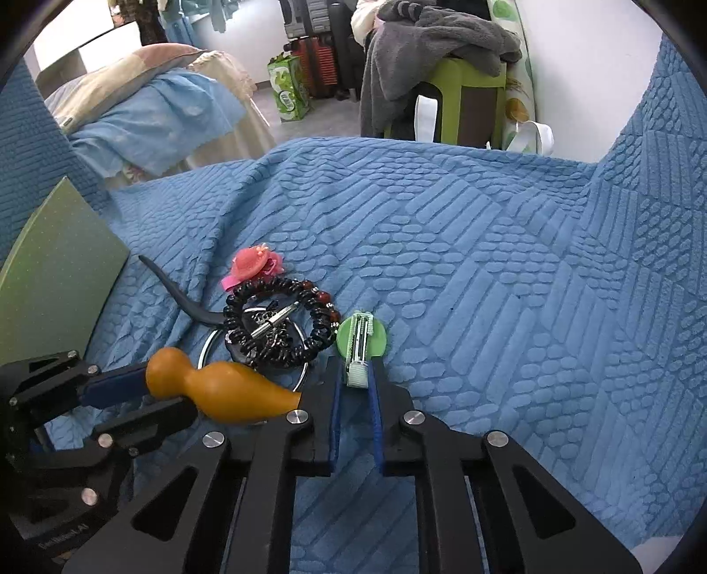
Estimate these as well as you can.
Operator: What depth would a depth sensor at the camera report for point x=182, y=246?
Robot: Roughly 18.7 cm
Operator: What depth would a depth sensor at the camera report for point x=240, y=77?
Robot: Roughly 55.2 cm
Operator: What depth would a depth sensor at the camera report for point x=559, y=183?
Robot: Roughly 18.6 cm
